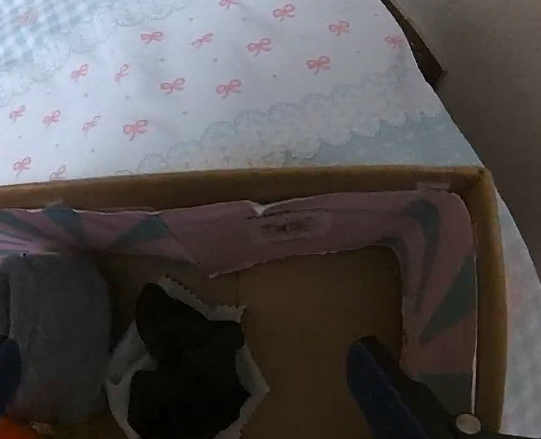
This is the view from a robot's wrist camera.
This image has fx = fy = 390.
Does this frame include the box? Return a boolean. Answer: true
What's the depth of point column 60, row 358 in this frame? Answer: about 13.1 cm
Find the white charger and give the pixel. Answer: I can't see the white charger here.
Where along the depth axis is point column 115, row 196, counting from the camera? Answer: about 10.6 cm
